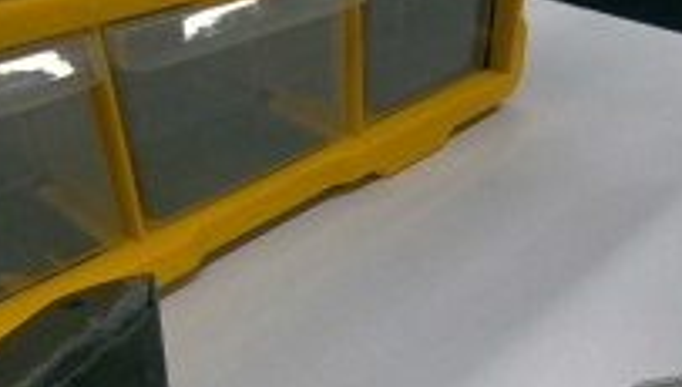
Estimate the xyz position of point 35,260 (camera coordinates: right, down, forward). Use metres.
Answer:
(-0.103, 0.024, 0.265)

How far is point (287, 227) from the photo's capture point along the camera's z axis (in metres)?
0.339

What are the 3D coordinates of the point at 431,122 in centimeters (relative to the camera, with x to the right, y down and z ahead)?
(4.9, -3.7, 38.6)

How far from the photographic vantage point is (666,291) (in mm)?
290

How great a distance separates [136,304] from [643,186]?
0.329 meters

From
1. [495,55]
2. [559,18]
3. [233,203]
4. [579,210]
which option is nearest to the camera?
[233,203]

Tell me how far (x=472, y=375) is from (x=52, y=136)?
16.2cm

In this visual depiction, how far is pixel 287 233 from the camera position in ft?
1.095

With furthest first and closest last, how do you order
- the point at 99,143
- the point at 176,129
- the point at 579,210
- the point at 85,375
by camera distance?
the point at 579,210
the point at 176,129
the point at 99,143
the point at 85,375

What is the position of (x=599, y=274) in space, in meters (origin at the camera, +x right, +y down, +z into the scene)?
(0.112, 0.035, 0.303)

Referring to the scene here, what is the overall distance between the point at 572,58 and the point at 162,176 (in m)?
0.331

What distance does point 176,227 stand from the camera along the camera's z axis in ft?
0.981

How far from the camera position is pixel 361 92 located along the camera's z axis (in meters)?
0.356

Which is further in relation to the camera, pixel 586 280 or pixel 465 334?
pixel 586 280

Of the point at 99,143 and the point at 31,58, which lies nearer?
the point at 31,58

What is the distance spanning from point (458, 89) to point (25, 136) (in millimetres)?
235

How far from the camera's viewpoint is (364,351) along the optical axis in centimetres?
26.9

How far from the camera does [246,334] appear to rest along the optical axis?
279 mm

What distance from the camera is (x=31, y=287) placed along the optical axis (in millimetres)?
266

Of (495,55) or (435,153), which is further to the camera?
(495,55)

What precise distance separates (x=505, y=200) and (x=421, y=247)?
0.060 m

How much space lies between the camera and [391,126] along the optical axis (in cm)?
37.2

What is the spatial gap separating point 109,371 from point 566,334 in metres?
0.222
